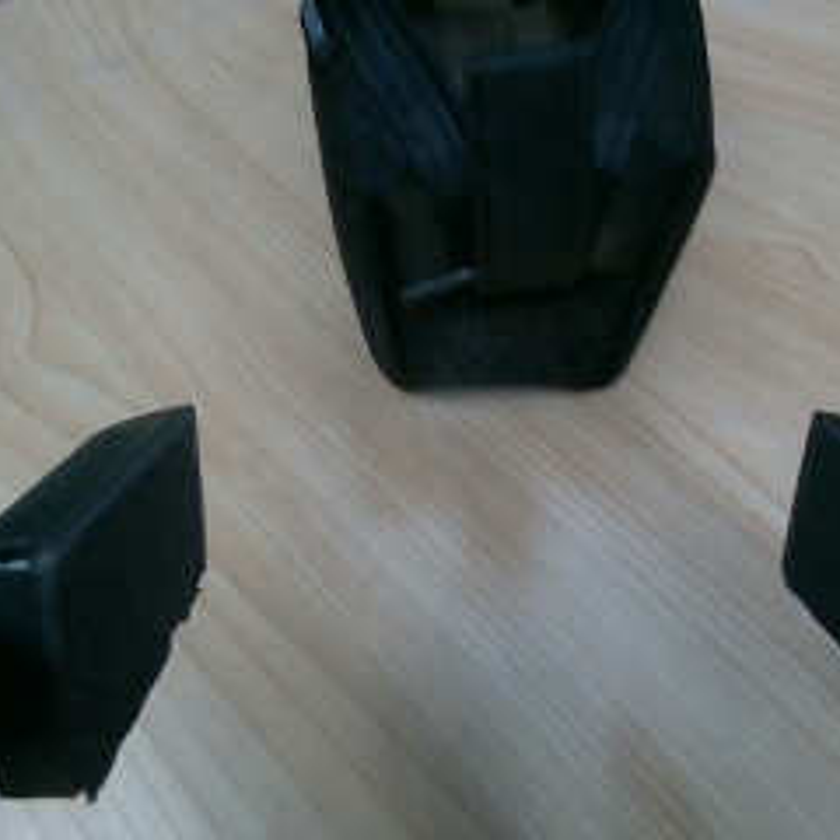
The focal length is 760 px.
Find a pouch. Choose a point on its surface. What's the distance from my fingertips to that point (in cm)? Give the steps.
Where the fingertips would meet: pixel (478, 463), depth ~ 11.2 cm
Pouch: pixel (512, 194), depth ~ 12.4 cm
Forward = object depth - fingertip depth = 12.4 - 11.2 = 1.2 cm
Right of the fingertips ~ 0.7 cm
Down from the fingertips ~ -4.3 cm
Total distance = sqrt(forward**2 + right**2 + down**2) = sqrt(1.2**2 + 0.7**2 + (-4.3)**2) = 4.5 cm
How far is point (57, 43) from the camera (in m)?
0.288
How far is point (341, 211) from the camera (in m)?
0.142
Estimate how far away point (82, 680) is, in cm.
6.8
